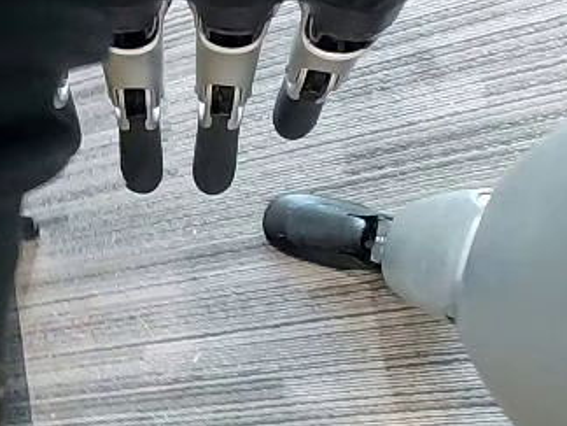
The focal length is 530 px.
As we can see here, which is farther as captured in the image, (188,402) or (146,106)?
(188,402)

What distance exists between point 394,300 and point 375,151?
0.146 meters

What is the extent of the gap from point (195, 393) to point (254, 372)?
0.069 metres

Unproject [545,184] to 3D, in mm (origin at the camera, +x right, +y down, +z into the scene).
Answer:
(74, -8, 171)

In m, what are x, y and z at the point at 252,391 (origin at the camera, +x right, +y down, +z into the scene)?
(-0.033, 0.183, 0.551)

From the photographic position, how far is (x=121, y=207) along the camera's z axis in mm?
575

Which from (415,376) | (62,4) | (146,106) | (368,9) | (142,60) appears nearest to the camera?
(62,4)

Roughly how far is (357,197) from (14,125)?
51.4 cm

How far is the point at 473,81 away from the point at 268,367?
340 millimetres

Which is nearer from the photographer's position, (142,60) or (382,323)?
(142,60)

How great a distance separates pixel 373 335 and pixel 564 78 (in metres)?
0.292

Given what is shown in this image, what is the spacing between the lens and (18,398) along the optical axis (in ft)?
1.900

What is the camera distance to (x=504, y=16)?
54.6 cm

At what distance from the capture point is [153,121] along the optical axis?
14.5 cm

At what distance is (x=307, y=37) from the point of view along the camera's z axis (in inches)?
5.18

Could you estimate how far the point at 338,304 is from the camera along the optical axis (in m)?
0.547

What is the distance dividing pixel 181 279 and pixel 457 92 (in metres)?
0.330

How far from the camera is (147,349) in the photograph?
0.565 meters

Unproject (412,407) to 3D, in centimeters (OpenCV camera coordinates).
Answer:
(11.7, 18.3, 53.6)

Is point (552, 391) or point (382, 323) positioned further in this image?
point (382, 323)

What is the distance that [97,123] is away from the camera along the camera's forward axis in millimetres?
582

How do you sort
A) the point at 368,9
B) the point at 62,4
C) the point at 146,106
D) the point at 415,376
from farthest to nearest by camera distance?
the point at 415,376
the point at 146,106
the point at 368,9
the point at 62,4

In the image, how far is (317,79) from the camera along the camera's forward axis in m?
0.158
